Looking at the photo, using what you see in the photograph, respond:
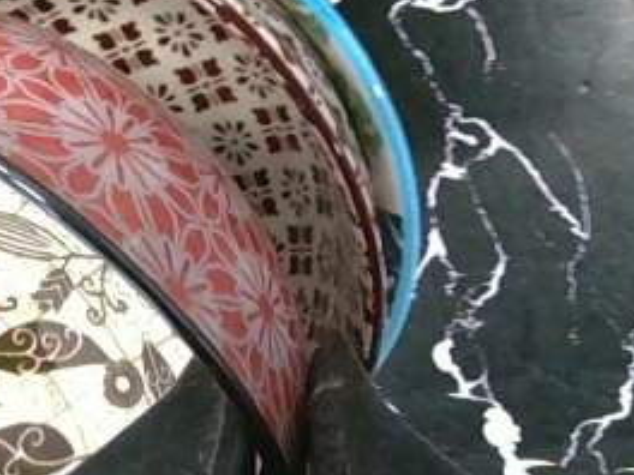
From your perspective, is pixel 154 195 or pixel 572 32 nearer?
pixel 154 195

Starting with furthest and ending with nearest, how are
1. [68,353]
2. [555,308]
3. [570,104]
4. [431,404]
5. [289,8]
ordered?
[431,404], [555,308], [570,104], [68,353], [289,8]

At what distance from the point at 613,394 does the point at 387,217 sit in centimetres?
10.8

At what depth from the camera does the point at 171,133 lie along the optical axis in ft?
0.365

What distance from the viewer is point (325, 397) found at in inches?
4.25

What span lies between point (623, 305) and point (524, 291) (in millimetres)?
22

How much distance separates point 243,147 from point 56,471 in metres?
0.076

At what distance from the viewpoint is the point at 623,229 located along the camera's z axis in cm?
20.2

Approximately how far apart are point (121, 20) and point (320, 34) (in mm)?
29

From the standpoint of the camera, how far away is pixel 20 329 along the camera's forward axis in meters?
0.168

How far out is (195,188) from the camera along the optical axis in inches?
4.32

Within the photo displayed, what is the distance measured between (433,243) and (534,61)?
1.92 inches

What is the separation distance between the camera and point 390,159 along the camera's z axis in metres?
0.143

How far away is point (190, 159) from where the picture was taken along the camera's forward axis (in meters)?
0.112

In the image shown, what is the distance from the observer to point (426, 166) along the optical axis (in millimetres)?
205

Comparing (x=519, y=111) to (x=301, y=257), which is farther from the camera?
(x=519, y=111)

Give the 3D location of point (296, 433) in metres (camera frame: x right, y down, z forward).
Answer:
(-0.002, 0.023, 0.112)

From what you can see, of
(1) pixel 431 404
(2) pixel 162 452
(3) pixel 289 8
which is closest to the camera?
(2) pixel 162 452

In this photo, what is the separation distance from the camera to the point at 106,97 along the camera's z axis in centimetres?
10.7

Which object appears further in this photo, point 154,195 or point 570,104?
point 570,104

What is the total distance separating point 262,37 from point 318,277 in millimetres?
35

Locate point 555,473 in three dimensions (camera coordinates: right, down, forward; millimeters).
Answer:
(61, 61, 244)

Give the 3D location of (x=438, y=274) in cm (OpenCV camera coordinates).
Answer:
(2.8, 0.8, 21.9)
